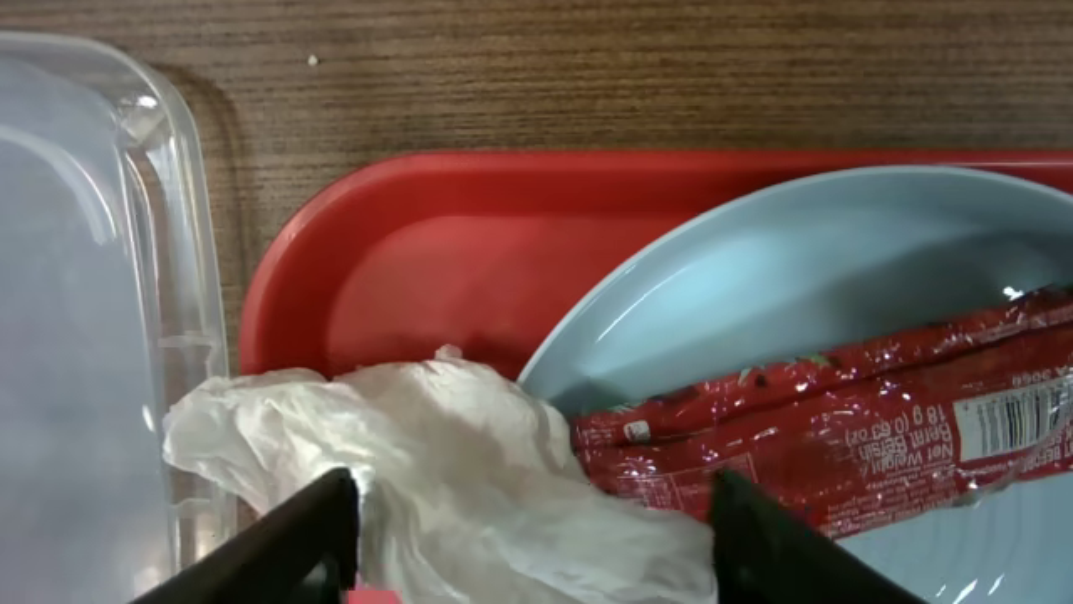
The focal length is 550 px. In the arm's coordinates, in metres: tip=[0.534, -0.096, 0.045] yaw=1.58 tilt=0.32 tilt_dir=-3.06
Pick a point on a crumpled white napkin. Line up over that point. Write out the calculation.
Crumpled white napkin: at (453, 462)
Spot straight below the gripper: (534, 452)
Gap right in the image ≈ -0.016 m
Gap up in the image ≈ 0.000 m
Image right, in the arm's axes = (cos(yaw), sin(yaw)) = (cos(1.58), sin(1.58)) = (-0.009, 1.000)
Image up, in the arm's axes = (-sin(yaw), cos(yaw)) = (-1.000, -0.009)
Move = gap right * image right + gap up * image up = -0.016 * (-0.009, 1.000) + 0.000 * (-1.000, -0.009) = (0.000, -0.016) m
Target = tip + move = (0.534, -0.096) + (0.000, -0.016) = (0.534, -0.112) m
Length of the move = sqrt(0.000^2 + (-0.016)^2) = 0.016 m
Lined up already (within 0.02 m)? 0.016 < 0.02, so yes
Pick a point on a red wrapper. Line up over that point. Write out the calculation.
Red wrapper: at (839, 418)
Spot straight below the gripper: (534, 452)
Gap right in the image ≈ 0.067 m
Gap up in the image ≈ 0.005 m
Image right, in the arm's axes = (cos(yaw), sin(yaw)) = (cos(1.58), sin(1.58)) = (-0.009, 1.000)
Image up, in the arm's axes = (-sin(yaw), cos(yaw)) = (-1.000, -0.009)
Move = gap right * image right + gap up * image up = 0.067 * (-0.009, 1.000) + 0.005 * (-1.000, -0.009) = (-0.006, 0.067) m
Target = tip + move = (0.534, -0.096) + (-0.006, 0.067) = (0.528, -0.029) m
Length of the move = sqrt((-0.006)^2 + 0.067^2) = 0.067 m
Lined up already (within 0.02 m)? 0.067 >= 0.02, so no
